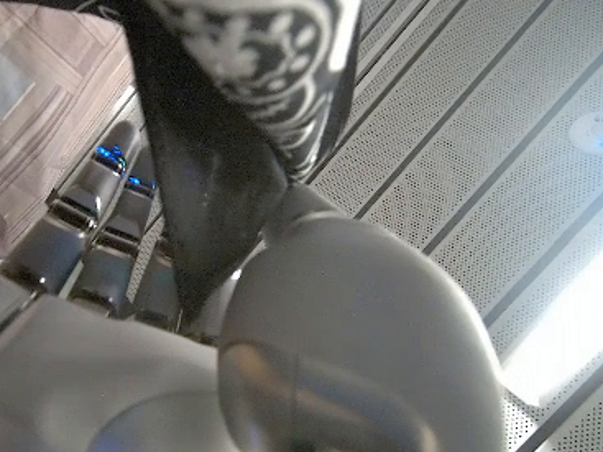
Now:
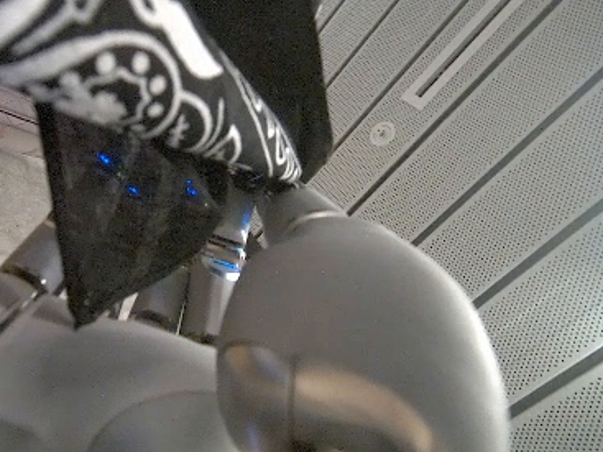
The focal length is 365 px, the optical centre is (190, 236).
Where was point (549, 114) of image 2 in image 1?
[361, 208]
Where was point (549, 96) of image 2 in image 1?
[360, 193]
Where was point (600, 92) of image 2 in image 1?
[391, 194]
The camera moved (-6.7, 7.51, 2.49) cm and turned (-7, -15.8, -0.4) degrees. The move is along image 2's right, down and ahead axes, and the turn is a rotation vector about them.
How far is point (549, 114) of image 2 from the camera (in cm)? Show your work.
Same point in image 1: (361, 208)
Lens distortion: small, but non-square pixels can throw off triangulation
Estimated depth ≈ 88.8 cm
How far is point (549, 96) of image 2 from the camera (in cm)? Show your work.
Same point in image 1: (360, 193)
Lens distortion: small, but non-square pixels can throw off triangulation
Estimated depth ≈ 89.4 cm
